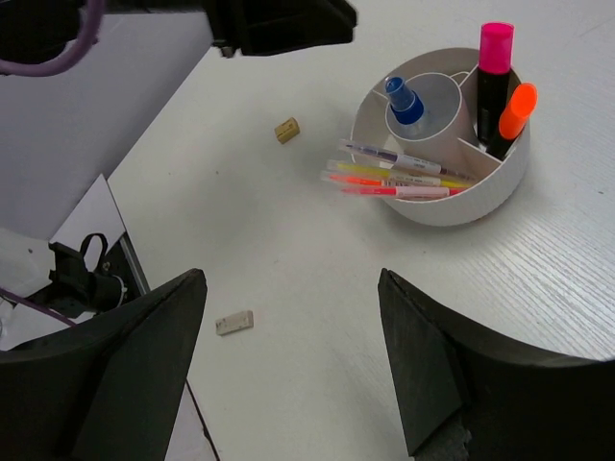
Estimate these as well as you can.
closer to TCP (the yellow pen at [370, 172]/the small beige eraser at [242, 321]) = The yellow pen.
the pink pen at [402, 191] depth along approach from fingertips = 14 cm.
the pink pen at [402, 191] offset left or right of the fingertips = 8 cm right.
